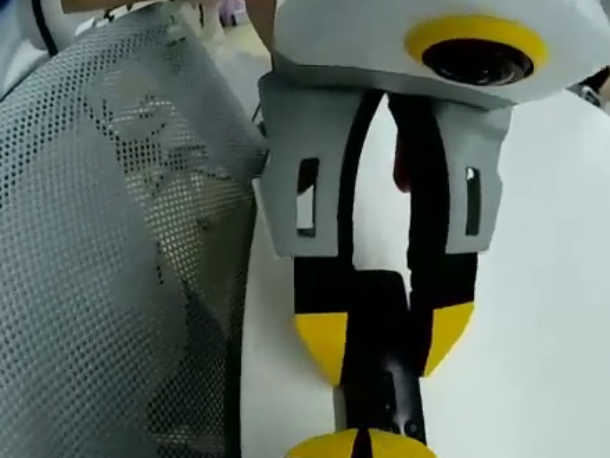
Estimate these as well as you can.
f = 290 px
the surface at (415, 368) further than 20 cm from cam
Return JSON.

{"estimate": false}

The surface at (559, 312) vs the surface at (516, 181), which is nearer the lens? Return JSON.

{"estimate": "surface at (559, 312)"}

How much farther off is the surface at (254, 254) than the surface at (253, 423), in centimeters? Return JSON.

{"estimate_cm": 6.0}

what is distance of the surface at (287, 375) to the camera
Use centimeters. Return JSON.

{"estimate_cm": 13.7}

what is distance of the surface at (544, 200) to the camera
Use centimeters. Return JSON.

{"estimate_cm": 21.4}

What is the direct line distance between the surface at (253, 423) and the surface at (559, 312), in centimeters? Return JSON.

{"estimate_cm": 21.8}

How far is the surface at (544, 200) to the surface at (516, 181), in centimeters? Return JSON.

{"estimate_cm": 3.5}

